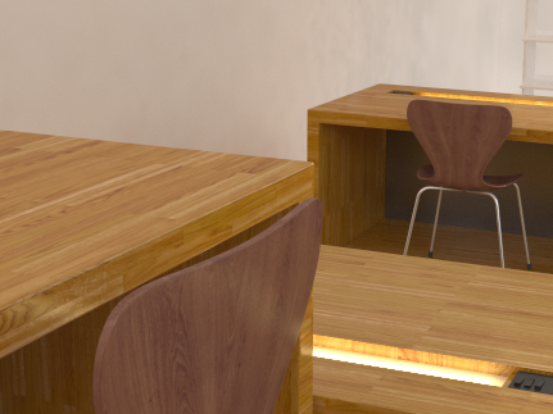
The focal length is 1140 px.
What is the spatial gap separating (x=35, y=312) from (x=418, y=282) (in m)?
1.31

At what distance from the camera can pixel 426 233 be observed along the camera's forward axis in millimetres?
4851

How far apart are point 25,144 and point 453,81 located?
9191 millimetres

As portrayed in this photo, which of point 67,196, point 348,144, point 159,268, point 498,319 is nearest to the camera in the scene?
point 159,268

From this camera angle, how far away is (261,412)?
3.69 ft

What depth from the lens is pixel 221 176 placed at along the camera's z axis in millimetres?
1591

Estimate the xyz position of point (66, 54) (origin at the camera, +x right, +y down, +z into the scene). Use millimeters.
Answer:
(-952, -699, 5311)

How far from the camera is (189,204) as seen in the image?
4.73 ft

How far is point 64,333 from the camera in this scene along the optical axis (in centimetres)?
190

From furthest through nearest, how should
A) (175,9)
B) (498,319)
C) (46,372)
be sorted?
(175,9)
(498,319)
(46,372)

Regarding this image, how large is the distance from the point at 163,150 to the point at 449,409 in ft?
1.93

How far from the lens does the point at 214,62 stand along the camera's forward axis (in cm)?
654

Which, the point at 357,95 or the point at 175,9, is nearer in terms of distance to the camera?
the point at 357,95

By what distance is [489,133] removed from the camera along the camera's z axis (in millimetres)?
3934

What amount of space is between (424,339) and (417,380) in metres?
0.18

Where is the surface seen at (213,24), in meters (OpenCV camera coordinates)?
(-0.35, -1.03, 6.48)

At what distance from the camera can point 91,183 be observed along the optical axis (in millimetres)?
1549

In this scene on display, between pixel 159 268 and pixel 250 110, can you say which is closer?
pixel 159 268

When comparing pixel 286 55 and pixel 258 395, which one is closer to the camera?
pixel 258 395

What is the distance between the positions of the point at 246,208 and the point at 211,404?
1.74ft

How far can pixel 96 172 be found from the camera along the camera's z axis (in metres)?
1.62

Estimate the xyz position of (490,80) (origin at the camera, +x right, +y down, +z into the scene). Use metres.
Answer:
(2.27, -1.35, 11.88)

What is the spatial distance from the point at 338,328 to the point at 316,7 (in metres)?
5.84
